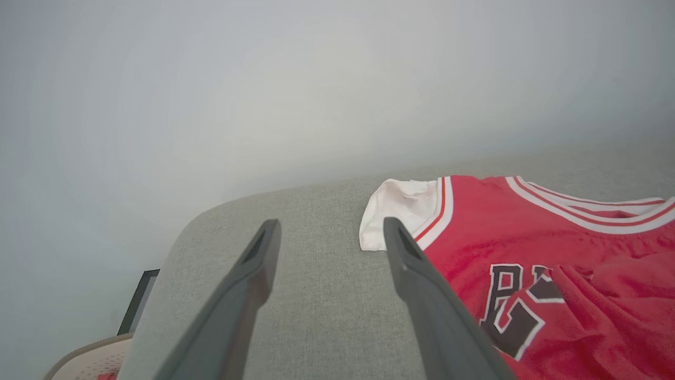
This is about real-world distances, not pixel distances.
Going straight from point column 288, row 200 to point column 425, row 113 covers 26.2 cm.
From point column 237, row 112 to point column 287, row 288 it is 27.7 cm.
The distance from the camera to point column 145, row 161 is 46.6 cm.
Point column 287, row 288 has a depth from the camera of 28.5 cm.
